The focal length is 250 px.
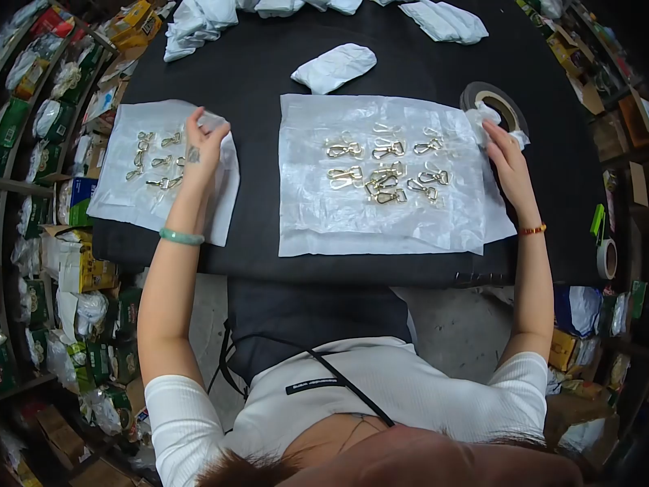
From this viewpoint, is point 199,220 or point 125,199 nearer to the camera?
point 199,220

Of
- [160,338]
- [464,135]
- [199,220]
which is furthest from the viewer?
[464,135]

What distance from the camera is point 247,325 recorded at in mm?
417

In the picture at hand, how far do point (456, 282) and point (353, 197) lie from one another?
7.74 inches

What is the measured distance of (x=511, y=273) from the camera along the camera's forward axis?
0.33 meters

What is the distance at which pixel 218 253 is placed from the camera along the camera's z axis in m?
0.34

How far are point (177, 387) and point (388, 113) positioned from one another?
0.43 m

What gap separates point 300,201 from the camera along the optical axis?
315mm

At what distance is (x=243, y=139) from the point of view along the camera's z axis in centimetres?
34.8

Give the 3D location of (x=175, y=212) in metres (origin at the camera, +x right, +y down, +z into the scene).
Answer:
(-0.179, -0.039, 0.261)

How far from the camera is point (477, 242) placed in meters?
0.29

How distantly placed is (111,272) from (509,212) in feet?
4.40

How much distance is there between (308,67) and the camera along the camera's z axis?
0.33 m

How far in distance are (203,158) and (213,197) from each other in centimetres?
8.6

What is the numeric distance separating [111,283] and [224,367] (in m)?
0.89

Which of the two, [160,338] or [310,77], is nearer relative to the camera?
[160,338]

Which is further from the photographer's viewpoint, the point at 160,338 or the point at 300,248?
the point at 300,248

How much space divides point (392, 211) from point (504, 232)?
16.6 cm

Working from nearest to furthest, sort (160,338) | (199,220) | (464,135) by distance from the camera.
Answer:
(160,338)
(199,220)
(464,135)

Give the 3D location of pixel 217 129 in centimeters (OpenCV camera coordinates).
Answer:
(-14.1, -15.6, 28.8)

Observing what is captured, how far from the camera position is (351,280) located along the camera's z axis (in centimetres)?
34.4

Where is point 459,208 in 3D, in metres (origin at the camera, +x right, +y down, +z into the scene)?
(0.195, -0.052, 0.321)

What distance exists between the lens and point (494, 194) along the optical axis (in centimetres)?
32.1
